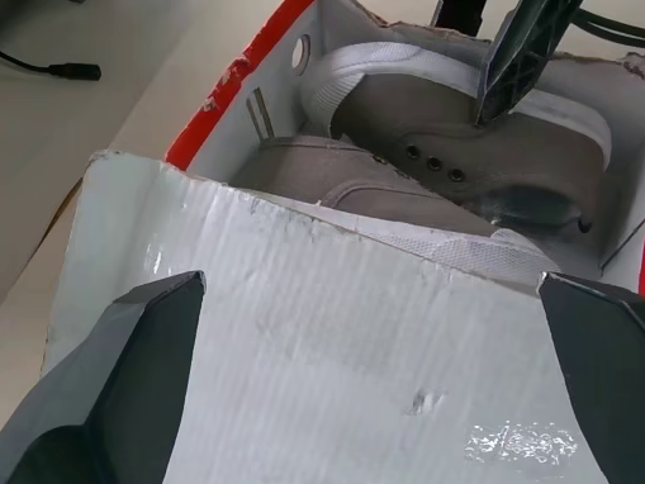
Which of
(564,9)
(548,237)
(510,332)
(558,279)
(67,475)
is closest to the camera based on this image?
(67,475)

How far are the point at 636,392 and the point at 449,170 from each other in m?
0.192

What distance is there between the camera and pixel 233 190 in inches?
7.39

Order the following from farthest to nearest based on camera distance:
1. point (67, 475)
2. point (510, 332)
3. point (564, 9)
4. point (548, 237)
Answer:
point (548, 237) > point (564, 9) > point (510, 332) > point (67, 475)

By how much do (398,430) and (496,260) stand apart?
0.240 feet

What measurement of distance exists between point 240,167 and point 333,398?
124 mm

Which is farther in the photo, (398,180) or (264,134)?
(264,134)

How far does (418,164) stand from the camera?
260 millimetres

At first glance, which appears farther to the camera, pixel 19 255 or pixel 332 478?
pixel 19 255

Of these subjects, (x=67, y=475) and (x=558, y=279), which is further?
(x=558, y=279)

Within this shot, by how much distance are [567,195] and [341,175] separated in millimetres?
109

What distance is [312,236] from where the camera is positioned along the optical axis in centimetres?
18.5

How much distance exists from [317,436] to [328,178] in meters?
0.107

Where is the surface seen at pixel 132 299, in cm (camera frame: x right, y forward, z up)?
(-3.1, 8.2, -0.9)

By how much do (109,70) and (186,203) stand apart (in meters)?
0.229

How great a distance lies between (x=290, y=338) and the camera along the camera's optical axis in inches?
7.24

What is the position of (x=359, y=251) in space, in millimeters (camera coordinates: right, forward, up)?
(13, 180, -4)

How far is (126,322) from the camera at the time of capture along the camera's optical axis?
0.075 meters

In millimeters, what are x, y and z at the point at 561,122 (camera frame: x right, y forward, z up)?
(114, 238, 57)

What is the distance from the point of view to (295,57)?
0.931ft

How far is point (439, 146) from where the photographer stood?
0.252 meters

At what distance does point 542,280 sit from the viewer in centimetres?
10.7

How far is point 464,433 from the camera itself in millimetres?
168
